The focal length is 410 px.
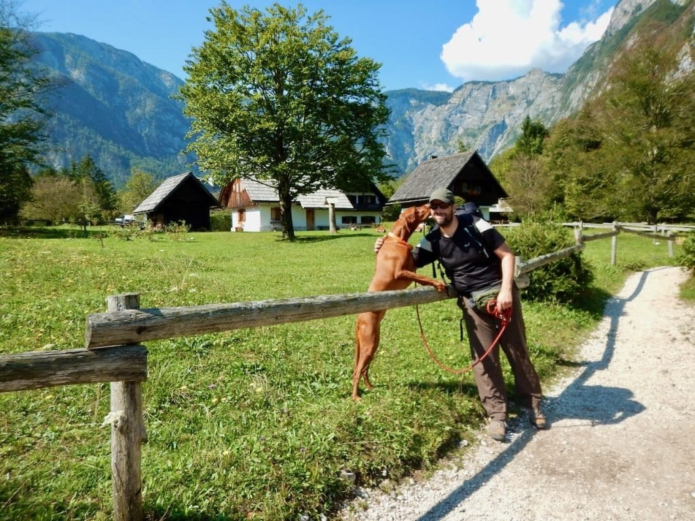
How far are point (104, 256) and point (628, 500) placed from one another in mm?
12495

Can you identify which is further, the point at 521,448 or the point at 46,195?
the point at 46,195

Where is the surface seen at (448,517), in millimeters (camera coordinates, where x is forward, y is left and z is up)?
(2979, -736, -1864)

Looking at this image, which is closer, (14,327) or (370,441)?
(370,441)

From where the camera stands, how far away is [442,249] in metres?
4.15

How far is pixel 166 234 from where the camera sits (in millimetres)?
24094

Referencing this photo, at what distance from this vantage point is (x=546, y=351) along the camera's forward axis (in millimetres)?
6188

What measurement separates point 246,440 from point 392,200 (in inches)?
1640

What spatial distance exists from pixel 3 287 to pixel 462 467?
7832 mm

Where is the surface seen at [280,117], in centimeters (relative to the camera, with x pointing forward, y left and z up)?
(2388, 389, 831)

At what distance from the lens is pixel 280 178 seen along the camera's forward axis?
26.0 m

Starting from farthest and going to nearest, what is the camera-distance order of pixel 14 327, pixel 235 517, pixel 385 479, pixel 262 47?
pixel 262 47 > pixel 14 327 > pixel 385 479 > pixel 235 517

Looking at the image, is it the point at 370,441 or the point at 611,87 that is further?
the point at 611,87

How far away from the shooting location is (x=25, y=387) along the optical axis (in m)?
1.95

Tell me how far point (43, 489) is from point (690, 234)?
13158 mm

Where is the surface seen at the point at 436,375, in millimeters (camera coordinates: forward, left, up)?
(5055, -1099, -1417)

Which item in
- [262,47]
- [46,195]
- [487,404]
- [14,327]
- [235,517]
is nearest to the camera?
[235,517]

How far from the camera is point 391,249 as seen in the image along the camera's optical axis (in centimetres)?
424

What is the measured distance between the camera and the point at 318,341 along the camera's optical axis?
237 inches

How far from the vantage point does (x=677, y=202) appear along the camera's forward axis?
945 inches

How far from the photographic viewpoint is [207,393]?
416 cm

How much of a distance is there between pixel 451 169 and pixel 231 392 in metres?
37.1

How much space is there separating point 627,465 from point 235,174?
24.5 meters
